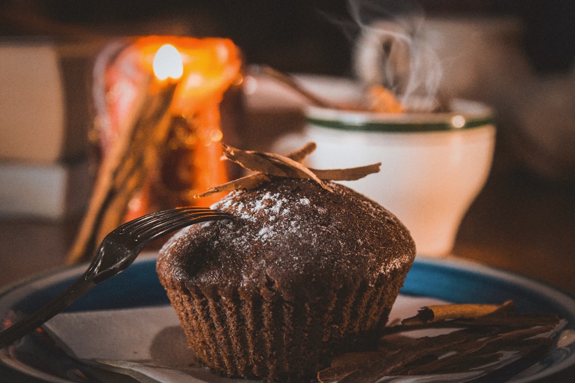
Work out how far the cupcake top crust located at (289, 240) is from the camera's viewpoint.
27.9 centimetres
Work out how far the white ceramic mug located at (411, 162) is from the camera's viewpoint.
39.8 centimetres
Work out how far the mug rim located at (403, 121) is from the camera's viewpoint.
39.5 centimetres
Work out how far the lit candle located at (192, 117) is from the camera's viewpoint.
49.6 centimetres
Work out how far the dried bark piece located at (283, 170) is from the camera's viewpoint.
29.7 centimetres
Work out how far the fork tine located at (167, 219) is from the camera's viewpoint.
27.6 centimetres
